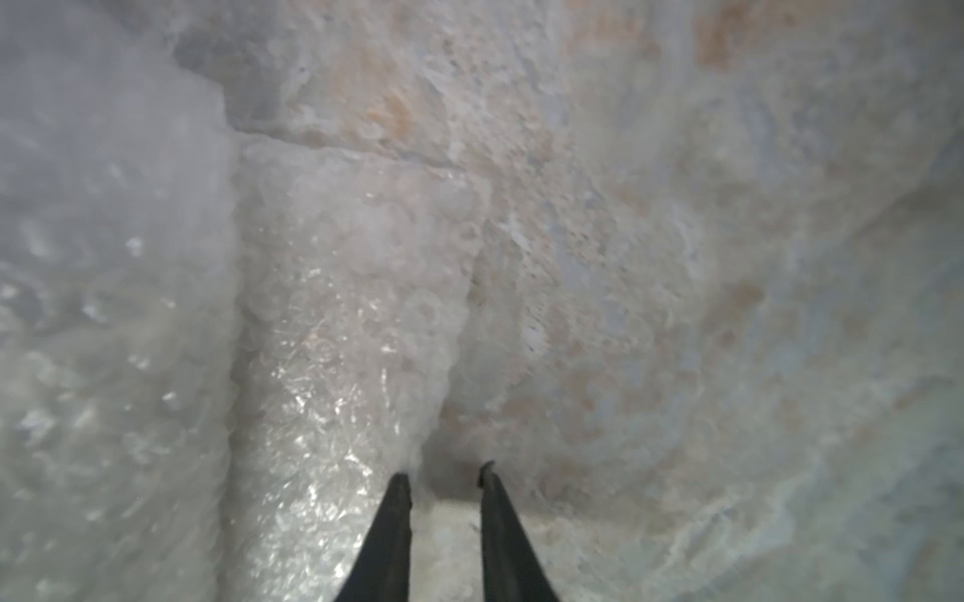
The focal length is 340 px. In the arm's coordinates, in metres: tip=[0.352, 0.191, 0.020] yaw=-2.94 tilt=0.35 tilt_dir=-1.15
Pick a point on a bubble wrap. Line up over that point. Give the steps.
Bubble wrap: at (363, 372)
Spot straight below the gripper: (465, 477)
Offset right in the picture ~ -0.031 m
Offset up in the picture ~ 0.030 m
Picture right, in the arm's axes = (cos(yaw), sin(yaw)) = (cos(-2.94), sin(-2.94)) = (-0.980, -0.200)
Picture up, in the arm's axes = (-sin(yaw), cos(yaw)) = (0.200, -0.980)
Move = offset right * picture right + offset up * picture up = -0.031 * (-0.980, -0.200) + 0.030 * (0.200, -0.980) = (0.036, -0.023) m
New position = tip + move = (0.352, 0.191) + (0.036, -0.023) = (0.388, 0.168) m
Distance to move = sqrt(0.036**2 + (-0.023)**2) = 0.043 m
Lined up already (within 0.02 m)? 0.043 >= 0.02, so no
